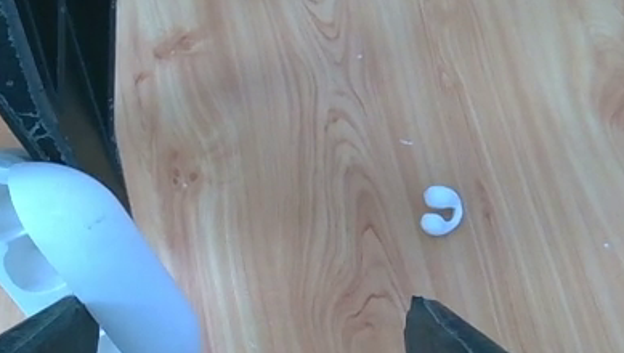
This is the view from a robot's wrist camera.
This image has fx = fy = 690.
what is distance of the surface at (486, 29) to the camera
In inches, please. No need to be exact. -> 17 inches.
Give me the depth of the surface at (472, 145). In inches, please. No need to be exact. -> 16 inches.
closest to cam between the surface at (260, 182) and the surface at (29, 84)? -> The surface at (29, 84).
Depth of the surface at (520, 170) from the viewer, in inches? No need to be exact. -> 16 inches.
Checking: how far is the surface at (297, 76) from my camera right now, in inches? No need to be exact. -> 17 inches.
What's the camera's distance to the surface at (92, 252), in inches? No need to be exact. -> 5 inches.
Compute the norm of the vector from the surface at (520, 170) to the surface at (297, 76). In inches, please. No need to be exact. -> 6 inches.
